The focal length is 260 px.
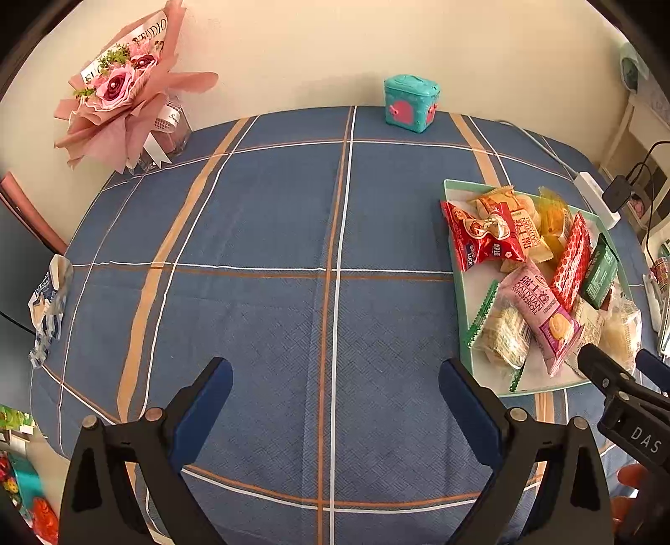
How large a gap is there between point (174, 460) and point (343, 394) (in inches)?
6.27

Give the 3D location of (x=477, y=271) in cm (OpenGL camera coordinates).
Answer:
(14.5, 1.7, -23.1)

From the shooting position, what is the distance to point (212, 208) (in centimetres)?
30.9

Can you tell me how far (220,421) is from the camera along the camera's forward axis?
7.48 inches

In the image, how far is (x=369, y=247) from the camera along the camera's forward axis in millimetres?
257

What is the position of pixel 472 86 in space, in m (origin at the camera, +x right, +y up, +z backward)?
(0.274, 0.396, -0.333)

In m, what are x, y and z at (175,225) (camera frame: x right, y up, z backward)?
(-0.223, 0.088, -0.305)

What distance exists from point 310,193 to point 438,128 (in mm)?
271

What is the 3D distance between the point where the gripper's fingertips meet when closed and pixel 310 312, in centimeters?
10.4

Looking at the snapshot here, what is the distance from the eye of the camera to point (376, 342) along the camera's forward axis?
8.41 inches

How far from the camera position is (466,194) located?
0.26 m

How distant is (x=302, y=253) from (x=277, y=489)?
22.5 cm

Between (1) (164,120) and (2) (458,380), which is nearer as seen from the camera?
(2) (458,380)

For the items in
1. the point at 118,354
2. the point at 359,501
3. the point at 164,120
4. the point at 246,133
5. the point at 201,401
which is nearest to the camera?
the point at 201,401

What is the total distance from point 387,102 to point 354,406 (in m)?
0.43

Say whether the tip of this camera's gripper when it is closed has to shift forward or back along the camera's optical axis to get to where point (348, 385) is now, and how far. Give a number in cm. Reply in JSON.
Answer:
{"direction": "forward", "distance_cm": 6.9}

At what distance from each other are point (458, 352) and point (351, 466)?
13.1cm

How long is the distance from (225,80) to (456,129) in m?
0.46

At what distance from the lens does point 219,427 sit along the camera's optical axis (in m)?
0.19

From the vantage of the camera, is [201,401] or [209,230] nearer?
[201,401]

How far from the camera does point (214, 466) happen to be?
17.0cm

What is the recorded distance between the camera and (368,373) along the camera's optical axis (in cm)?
20.2

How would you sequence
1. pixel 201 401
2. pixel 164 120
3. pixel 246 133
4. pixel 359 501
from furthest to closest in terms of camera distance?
pixel 246 133 > pixel 164 120 > pixel 359 501 > pixel 201 401

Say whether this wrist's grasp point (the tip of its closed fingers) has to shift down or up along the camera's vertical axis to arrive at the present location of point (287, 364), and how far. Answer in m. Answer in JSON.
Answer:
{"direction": "down", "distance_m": 0.030}

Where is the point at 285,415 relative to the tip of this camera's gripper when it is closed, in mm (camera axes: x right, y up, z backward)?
(-39, -70, -61)

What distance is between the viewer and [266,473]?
167 mm
